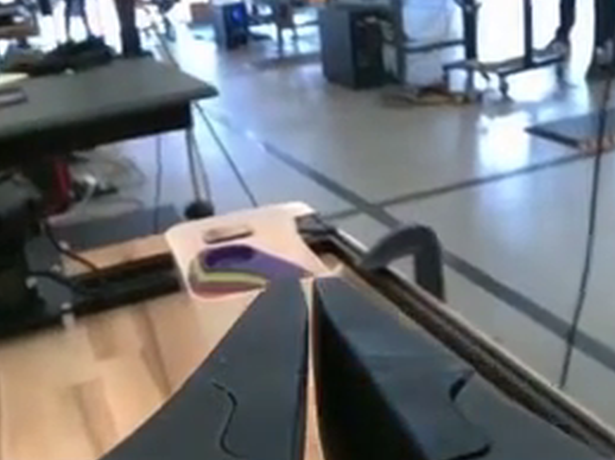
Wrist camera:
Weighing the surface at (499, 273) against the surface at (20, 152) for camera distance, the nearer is the surface at (20, 152).
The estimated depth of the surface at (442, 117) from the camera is 460 centimetres.
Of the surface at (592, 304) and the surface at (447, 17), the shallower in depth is the surface at (592, 304).
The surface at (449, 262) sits 281 centimetres from the camera.
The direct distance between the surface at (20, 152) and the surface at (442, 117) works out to 375 centimetres.
